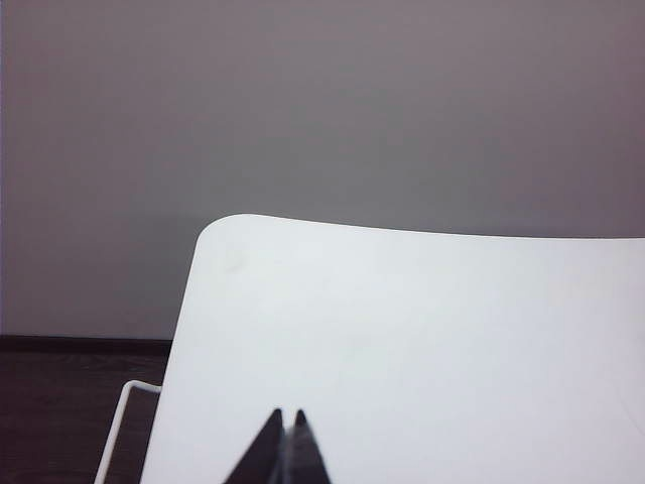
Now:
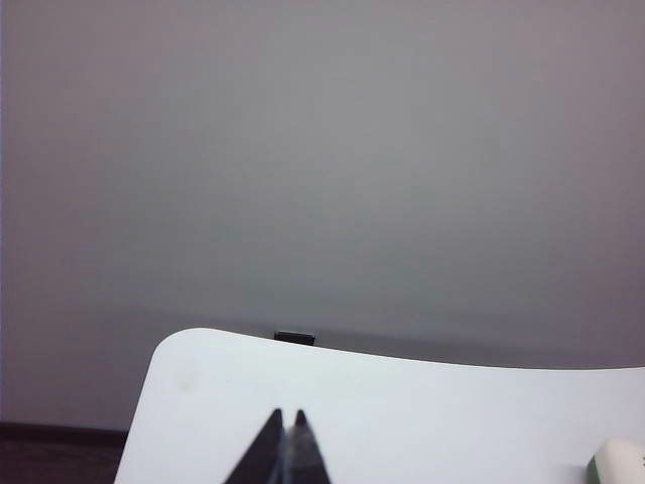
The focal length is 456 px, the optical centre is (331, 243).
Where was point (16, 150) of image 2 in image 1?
[34, 54]
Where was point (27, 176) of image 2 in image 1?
[50, 82]
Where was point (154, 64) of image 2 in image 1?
out of view
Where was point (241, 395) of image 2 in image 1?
[291, 277]
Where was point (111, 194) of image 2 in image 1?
[137, 94]
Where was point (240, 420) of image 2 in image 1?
[293, 300]
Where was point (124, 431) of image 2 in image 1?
hidden
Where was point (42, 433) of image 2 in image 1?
[113, 345]
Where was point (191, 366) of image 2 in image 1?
[237, 251]
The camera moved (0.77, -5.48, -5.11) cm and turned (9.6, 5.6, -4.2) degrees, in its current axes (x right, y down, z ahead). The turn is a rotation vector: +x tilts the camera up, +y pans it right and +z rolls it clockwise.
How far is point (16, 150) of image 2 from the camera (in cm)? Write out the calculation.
Same point in image 1: (34, 54)
Lens distortion: small
Corrected for the turn = (34, 54) rotated by (-9.6, -5.6, 4.2) degrees = (-1, 106)
Parallax in y = 106 - 150 = -44 px
Pixels from centre = 106 - 243 = -137 px
Depth = (focal length · move down - pixels from centre · move ahead) / parallax = (456 · (-5.48) - (-137) · (-5.11)) / (-44) = (-2498.88 - 700.07) / (-44) = -3198.95 / (-44) = 72.7 cm
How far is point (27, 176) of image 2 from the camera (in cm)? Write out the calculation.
Same point in image 1: (50, 82)
Lens distortion: small
Corrected for the turn = (50, 82) rotated by (-9.6, -5.6, 4.2) degrees = (11, 135)
Parallax in y = 135 - 176 = -41 px
Pixels from centre = 135 - 243 = -108 px
Depth = (focal length · move down - pixels from centre · move ahead) / parallax = (456 · (-5.48) - (-108) · (-5.11)) / (-41) = (-2498.88 - 551.88) / (-41) = -3050.76 / (-41) = 74.4 cm
